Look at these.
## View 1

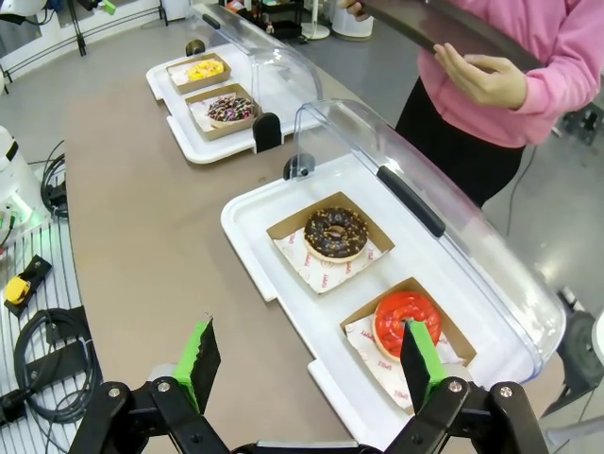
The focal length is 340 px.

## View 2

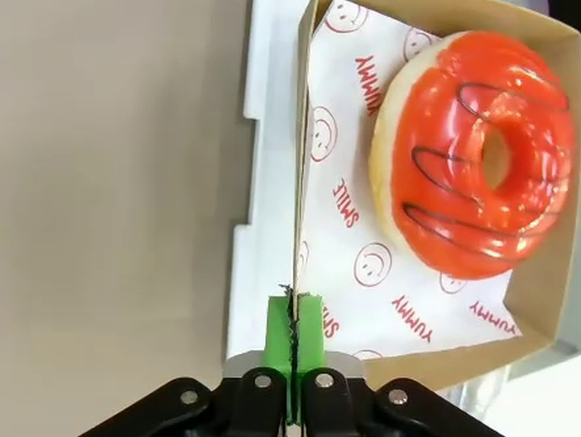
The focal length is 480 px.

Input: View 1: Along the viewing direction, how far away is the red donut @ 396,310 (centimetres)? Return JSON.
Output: {"value_cm": 41.9}
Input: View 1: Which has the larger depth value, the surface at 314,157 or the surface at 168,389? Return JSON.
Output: {"value": "surface at 314,157"}
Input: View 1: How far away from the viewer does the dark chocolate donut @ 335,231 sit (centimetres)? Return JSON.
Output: {"value_cm": 50.2}
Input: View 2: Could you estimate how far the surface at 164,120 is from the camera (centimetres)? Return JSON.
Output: {"value_cm": 41.3}
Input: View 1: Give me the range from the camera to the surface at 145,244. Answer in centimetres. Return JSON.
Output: {"value_cm": 50.8}
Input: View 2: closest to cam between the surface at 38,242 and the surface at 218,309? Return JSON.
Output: {"value": "surface at 38,242"}
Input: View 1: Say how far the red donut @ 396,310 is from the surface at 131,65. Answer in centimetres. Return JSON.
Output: {"value_cm": 330.1}
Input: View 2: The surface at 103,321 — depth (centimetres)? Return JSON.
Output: {"value_cm": 41.9}
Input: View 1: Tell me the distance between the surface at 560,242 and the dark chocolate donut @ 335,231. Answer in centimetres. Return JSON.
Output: {"value_cm": 201.7}
